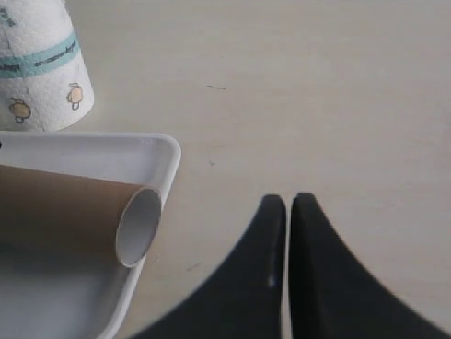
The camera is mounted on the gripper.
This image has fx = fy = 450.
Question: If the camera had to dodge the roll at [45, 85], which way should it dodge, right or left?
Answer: Right.

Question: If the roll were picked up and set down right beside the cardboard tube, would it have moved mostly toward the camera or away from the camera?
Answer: Toward the camera.

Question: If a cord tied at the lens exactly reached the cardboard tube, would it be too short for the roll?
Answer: Yes.

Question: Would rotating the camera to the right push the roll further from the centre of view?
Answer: Yes.

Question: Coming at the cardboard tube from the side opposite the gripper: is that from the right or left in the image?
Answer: Left.

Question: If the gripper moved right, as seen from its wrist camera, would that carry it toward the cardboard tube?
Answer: No.

